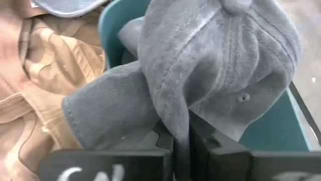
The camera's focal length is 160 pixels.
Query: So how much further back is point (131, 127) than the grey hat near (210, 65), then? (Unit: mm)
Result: That's about 20mm.
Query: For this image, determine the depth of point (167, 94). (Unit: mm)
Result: Point (167, 94) sits about 77mm away.
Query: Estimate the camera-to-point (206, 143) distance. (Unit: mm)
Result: It's about 62mm away.
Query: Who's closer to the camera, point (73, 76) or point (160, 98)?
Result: point (160, 98)
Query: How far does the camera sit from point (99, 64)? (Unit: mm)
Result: 253mm, roughly.
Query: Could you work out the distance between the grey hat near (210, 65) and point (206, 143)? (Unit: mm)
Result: Looks like 41mm.
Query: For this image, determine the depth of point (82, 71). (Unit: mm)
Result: Roughly 248mm.
